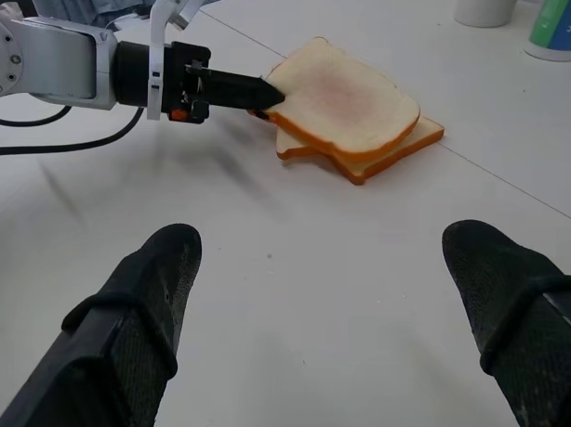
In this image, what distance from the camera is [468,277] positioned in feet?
0.291

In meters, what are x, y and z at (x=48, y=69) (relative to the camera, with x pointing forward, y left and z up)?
(0.259, 0.170, 0.104)

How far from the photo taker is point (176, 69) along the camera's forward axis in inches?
11.22

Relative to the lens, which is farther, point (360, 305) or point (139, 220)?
point (139, 220)

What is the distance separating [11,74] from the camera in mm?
249

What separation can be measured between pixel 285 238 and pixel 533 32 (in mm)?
414

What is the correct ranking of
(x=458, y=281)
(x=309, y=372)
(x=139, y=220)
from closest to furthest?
(x=458, y=281) < (x=309, y=372) < (x=139, y=220)

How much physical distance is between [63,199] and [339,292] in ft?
0.835

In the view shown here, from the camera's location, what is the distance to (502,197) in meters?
0.290

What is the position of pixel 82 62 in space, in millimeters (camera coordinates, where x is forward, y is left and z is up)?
(266, 150, 112)

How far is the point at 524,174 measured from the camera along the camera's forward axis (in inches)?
12.06

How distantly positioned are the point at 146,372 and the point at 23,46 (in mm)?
278

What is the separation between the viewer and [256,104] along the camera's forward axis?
0.316 m

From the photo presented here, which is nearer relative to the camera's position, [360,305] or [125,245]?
[360,305]

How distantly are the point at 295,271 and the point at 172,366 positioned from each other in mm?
180

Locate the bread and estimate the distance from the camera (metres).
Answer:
(340,95), 0.339 metres

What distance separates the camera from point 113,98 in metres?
0.291

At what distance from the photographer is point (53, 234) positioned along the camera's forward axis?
0.963ft
